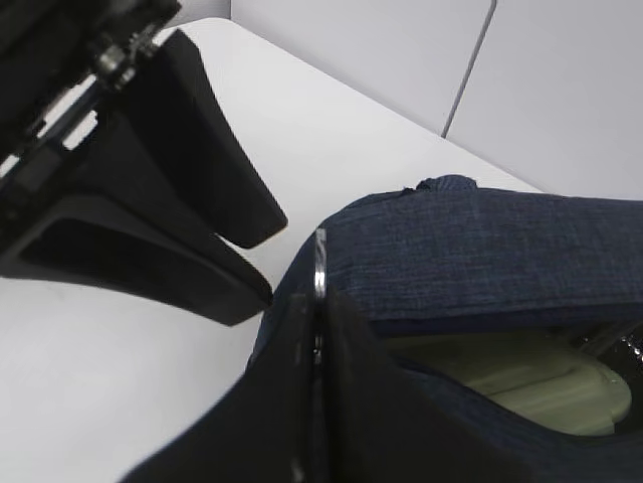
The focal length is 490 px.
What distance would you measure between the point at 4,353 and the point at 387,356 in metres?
0.344

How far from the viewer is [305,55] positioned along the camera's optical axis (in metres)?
0.682

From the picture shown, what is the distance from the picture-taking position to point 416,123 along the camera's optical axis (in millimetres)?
608

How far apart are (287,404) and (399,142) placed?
1.707 feet

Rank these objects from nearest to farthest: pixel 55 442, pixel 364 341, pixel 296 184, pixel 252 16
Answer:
1. pixel 364 341
2. pixel 55 442
3. pixel 296 184
4. pixel 252 16

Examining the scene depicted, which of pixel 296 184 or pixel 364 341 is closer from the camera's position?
pixel 364 341

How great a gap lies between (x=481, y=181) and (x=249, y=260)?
0.889ft

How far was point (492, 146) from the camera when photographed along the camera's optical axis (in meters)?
0.555

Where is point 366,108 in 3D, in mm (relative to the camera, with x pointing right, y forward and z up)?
(53, 619, 144)

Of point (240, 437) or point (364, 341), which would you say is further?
point (364, 341)

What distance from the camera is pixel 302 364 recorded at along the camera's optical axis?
86mm

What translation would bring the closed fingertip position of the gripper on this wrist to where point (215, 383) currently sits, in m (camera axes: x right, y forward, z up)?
(-0.073, 0.217, -0.084)

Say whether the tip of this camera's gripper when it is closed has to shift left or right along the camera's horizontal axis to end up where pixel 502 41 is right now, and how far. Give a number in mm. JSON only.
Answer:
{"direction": "right", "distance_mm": 178}

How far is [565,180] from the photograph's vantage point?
0.520 metres

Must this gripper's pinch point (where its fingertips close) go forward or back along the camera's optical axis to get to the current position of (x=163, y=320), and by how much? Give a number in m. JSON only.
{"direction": "forward", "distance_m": 0.249}

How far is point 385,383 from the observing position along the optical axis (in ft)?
0.261

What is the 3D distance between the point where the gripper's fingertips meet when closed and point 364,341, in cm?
3.0

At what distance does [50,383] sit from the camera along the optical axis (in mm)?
326

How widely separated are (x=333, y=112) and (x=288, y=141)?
8.6 cm

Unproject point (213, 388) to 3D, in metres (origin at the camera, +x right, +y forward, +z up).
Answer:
(-0.075, 0.336, -0.112)

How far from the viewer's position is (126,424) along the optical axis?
313 millimetres

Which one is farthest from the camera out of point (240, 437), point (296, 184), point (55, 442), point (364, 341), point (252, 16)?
point (252, 16)

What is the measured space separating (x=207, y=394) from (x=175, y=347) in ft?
0.147

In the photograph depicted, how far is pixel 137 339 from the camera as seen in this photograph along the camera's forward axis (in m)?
0.357

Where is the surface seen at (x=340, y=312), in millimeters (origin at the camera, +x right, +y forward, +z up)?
(3, 105, -19)

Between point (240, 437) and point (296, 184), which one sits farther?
point (296, 184)

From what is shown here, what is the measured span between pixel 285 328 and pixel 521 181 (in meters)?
0.505
